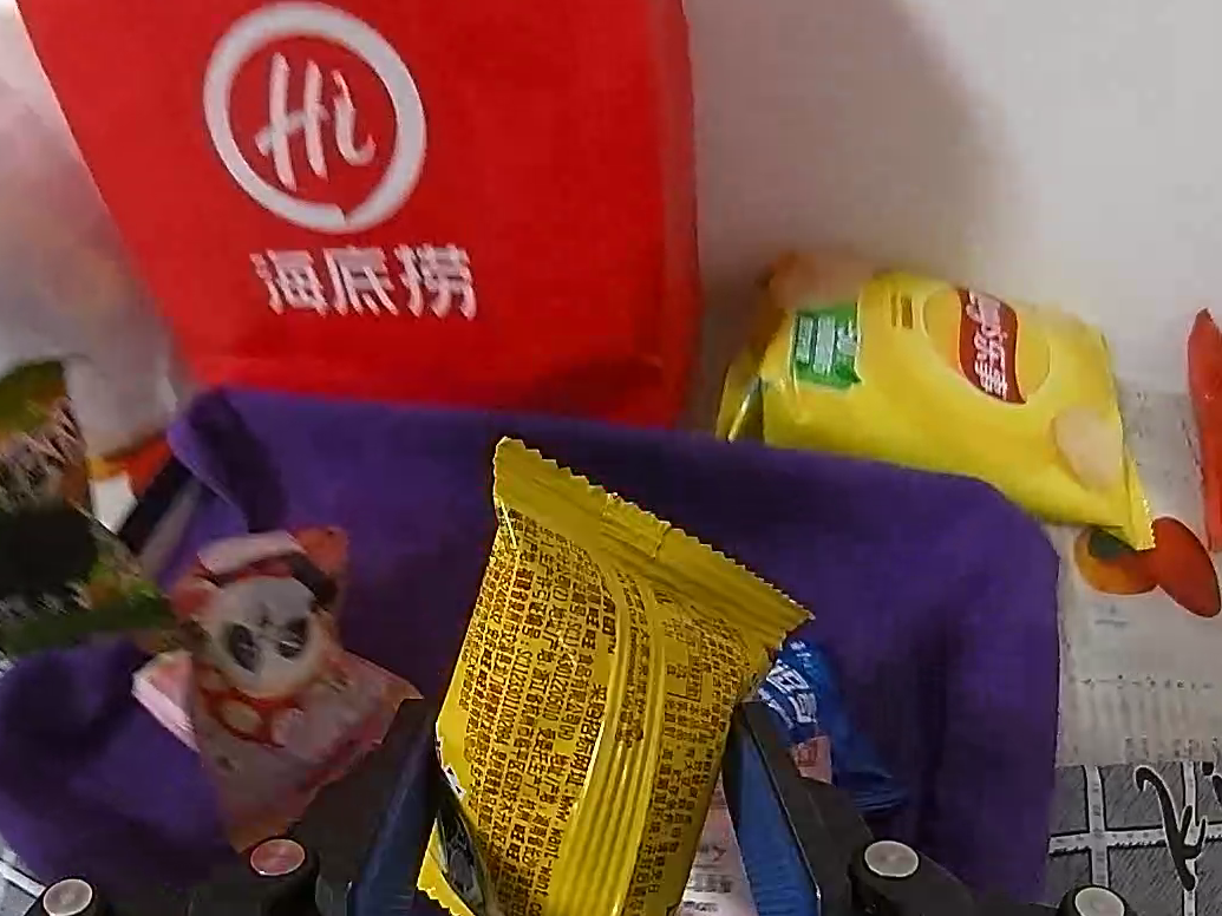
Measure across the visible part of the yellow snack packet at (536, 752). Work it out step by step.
Real span: about 4.0 cm
Edge pixels: (439, 713), (704, 819)
Apparent span = sqrt((704 - 439)^2 + (819 - 713)^2) = 285 px
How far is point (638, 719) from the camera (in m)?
0.090
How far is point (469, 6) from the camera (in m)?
0.156
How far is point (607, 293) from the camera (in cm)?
22.5
